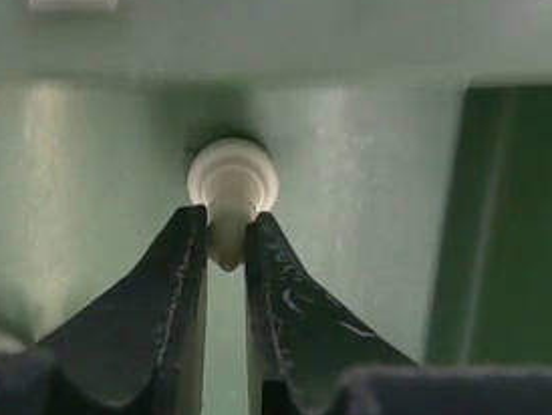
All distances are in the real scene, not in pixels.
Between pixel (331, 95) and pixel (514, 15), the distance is 4.8 centimetres.
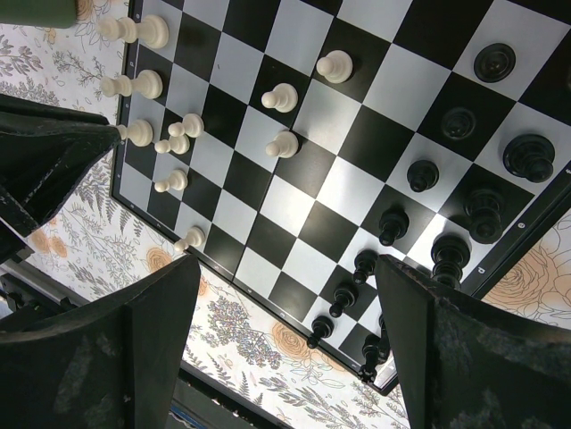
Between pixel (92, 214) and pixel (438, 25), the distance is 35.6 centimetres.
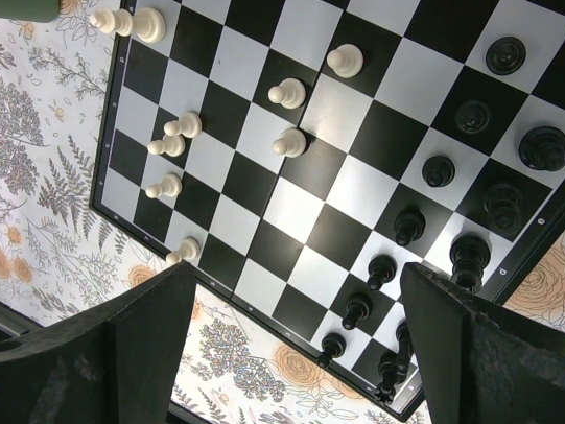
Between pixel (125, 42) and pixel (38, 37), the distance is 10.9 centimetres.
